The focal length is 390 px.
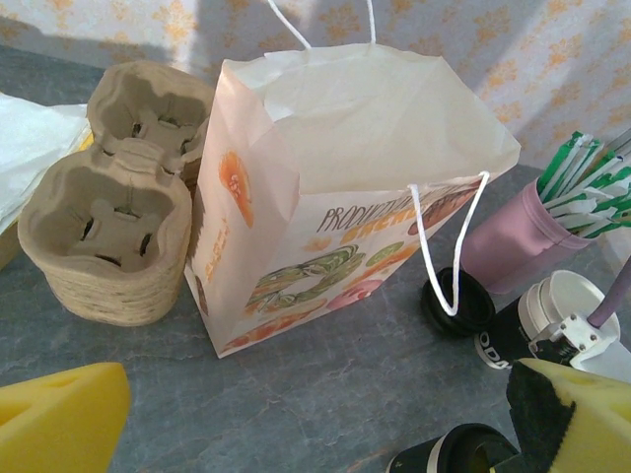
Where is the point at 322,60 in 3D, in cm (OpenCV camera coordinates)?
(0.9, -12.9, 28.2)

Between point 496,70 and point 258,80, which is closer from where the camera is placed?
point 258,80

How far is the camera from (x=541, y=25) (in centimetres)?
56.4

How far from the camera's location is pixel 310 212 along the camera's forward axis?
20.3cm

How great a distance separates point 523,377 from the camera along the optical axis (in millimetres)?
87

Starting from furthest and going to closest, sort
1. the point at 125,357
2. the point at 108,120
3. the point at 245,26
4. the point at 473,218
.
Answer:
the point at 473,218 > the point at 245,26 > the point at 125,357 > the point at 108,120

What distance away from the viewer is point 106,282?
26.0 centimetres

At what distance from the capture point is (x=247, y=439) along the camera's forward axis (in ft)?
1.215

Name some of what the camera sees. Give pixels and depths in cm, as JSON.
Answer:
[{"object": "paper bag", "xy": [335, 217], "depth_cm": 21.5}]

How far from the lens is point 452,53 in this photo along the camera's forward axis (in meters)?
0.592

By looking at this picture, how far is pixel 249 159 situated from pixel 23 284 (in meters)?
0.303

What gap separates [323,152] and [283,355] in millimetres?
222

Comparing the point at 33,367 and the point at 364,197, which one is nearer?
the point at 364,197

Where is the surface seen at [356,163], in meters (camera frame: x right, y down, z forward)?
(0.050, -0.082, 0.428)

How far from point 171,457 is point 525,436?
0.343m

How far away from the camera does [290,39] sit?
1.817ft

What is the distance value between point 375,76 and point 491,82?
0.413 meters

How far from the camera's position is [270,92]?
27.0 cm
